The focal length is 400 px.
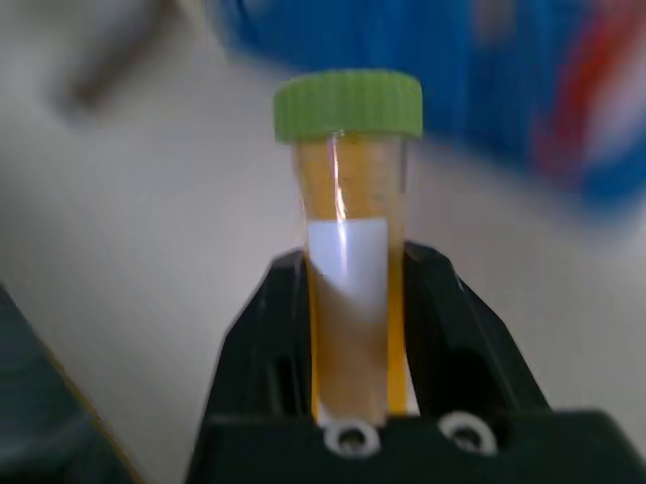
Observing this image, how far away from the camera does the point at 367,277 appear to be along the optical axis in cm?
8.7

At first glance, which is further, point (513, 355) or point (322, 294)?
point (322, 294)

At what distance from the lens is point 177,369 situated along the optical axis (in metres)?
0.194

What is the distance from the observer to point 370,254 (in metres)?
0.087

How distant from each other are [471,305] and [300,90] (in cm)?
5.3

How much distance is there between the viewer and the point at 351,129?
0.263 feet

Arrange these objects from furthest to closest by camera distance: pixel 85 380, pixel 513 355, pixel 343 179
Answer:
pixel 85 380
pixel 343 179
pixel 513 355

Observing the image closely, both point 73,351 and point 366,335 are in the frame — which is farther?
point 73,351

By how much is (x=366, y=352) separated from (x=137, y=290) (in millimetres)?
160

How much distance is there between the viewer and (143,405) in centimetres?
19.2

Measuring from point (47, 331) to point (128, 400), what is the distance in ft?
0.209

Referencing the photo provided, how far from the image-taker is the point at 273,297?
0.251ft

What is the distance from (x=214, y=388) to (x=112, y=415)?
165 millimetres

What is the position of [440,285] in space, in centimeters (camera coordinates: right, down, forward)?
(2.3, 0.9, 7.6)

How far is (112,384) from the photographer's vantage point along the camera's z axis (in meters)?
0.198

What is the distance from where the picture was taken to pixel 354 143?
8.4 cm

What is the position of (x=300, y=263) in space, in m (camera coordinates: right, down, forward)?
(-0.004, 0.005, 0.089)

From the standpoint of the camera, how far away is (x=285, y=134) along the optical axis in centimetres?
8.6

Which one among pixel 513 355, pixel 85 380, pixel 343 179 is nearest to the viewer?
pixel 513 355

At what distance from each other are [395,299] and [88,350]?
184mm

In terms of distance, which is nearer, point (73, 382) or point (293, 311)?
point (293, 311)

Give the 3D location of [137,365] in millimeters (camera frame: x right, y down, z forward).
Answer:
(-91, 63, 198)
